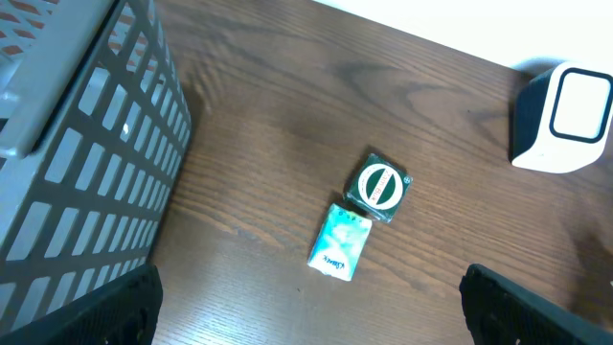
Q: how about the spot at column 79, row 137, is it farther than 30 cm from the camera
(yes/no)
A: No
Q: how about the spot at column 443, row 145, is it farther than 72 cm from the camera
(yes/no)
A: No
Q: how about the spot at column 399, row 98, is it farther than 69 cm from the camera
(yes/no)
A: No
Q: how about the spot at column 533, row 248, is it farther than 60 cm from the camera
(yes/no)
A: No
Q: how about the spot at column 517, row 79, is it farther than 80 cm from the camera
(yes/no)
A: No
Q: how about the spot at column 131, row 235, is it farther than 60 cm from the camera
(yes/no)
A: No
